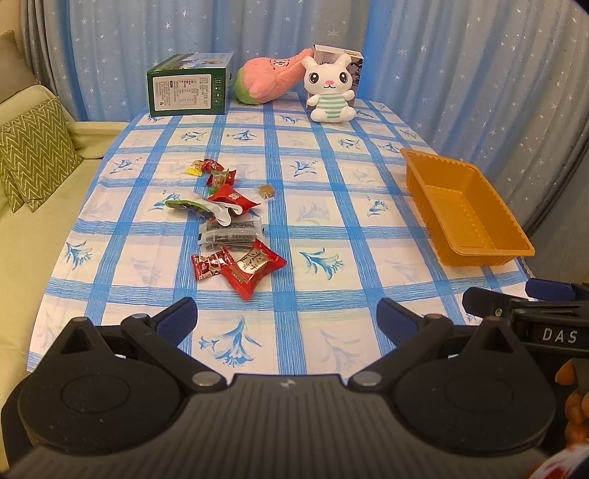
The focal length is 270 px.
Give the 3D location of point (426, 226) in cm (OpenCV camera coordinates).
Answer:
(24.4, -1.1, 44.1)

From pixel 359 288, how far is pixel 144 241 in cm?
29.8

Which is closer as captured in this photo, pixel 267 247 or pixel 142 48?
pixel 267 247

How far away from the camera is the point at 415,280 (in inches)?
14.11

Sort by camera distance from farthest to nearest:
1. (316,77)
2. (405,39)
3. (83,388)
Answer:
(405,39), (316,77), (83,388)

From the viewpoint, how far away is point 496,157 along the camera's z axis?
937 millimetres

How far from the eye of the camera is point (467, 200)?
0.52 m

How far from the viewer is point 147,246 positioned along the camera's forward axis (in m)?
0.34

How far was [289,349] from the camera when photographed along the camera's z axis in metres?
0.28

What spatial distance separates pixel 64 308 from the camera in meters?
0.26

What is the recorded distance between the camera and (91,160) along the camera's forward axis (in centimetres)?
101.3

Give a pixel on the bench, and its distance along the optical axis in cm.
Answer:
[313, 221], 41.6 cm

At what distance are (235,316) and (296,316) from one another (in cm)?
6.9

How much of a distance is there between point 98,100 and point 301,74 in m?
1.04

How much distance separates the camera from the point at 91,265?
307 mm

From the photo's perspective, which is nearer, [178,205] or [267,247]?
[267,247]

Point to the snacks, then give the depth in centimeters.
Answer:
(228, 225), 36.1 centimeters

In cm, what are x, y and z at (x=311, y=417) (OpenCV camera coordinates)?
(0.5, 3.8, 4.8)

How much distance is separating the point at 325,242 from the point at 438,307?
18.8 centimetres
